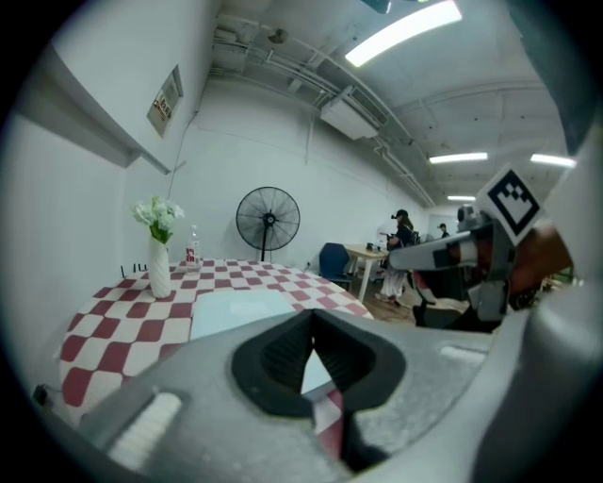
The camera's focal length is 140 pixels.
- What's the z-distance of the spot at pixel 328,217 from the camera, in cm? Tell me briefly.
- Estimated at 251 cm.
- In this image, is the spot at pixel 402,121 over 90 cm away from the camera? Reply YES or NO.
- YES.
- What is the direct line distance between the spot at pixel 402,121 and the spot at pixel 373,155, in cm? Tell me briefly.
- Around 104 cm.
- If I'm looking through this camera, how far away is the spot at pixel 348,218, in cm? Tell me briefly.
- Approximately 278 cm.
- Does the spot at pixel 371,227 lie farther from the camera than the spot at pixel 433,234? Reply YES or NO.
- NO.
